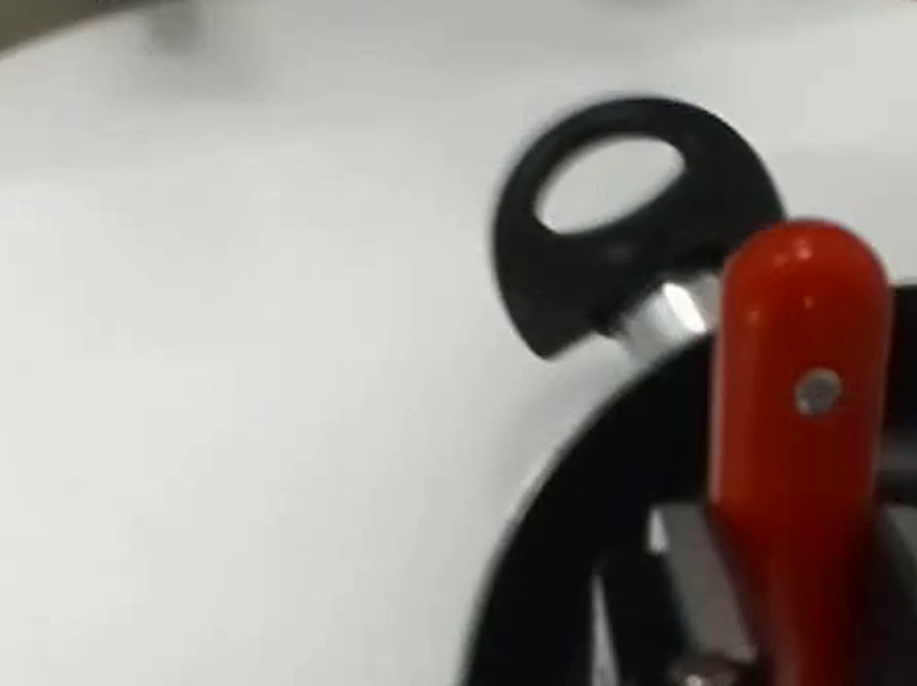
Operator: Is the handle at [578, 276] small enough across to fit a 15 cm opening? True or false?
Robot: true
